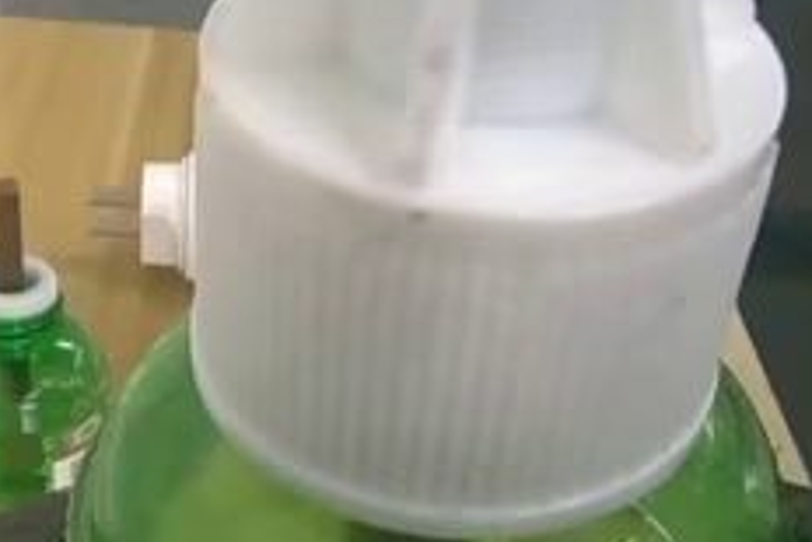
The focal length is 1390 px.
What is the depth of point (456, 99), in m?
0.056
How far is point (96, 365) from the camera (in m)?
0.325
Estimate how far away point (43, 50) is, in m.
0.513
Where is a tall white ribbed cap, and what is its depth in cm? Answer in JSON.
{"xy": [491, 78], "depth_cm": 5.6}
